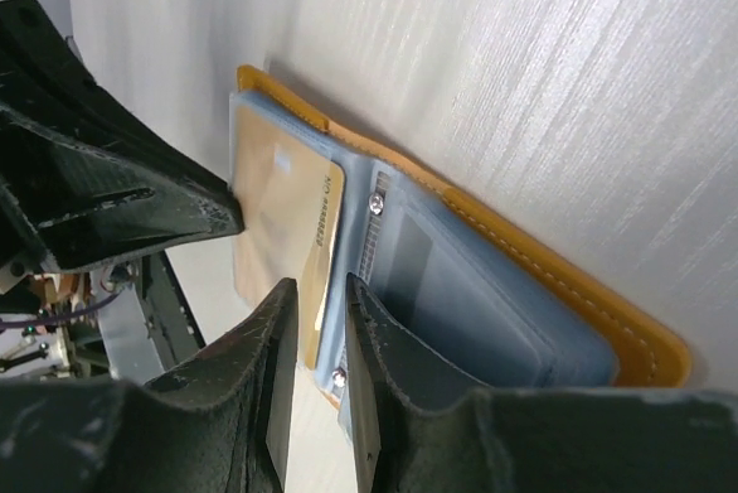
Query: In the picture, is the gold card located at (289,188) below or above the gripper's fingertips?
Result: Above
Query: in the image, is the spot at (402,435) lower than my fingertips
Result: Yes
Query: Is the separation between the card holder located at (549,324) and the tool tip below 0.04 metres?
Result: No
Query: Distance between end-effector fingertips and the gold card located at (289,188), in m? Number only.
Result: 0.034
